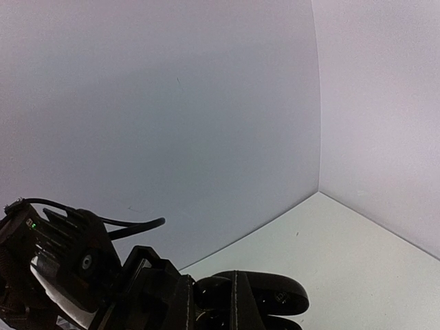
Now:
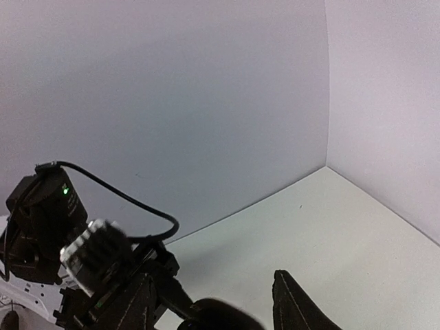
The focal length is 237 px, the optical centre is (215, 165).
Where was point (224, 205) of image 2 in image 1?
[218, 237]
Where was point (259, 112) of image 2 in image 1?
[252, 141]
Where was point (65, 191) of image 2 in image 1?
moved
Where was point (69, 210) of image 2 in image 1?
moved
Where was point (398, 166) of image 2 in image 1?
[392, 185]
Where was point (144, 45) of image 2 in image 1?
[137, 72]
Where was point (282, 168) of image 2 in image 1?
[275, 196]
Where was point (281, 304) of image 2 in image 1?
on the gripper
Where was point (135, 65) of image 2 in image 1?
[127, 93]
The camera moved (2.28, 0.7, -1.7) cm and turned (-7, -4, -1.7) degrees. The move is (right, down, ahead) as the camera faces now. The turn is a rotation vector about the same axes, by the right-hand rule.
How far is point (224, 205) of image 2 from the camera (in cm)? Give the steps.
In image 1: (218, 237)
Lens distortion: small
Without the rotation = (218, 237) rotated by (7, 4, 1.7) degrees = (233, 207)
Disparity in x = 233 − 224 = 9 px, too small to triangulate
Estimated depth ≈ 62.9 cm
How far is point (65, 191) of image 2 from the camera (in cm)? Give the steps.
In image 1: it moved, so can't triangulate
Estimated depth ≈ 17.5 cm
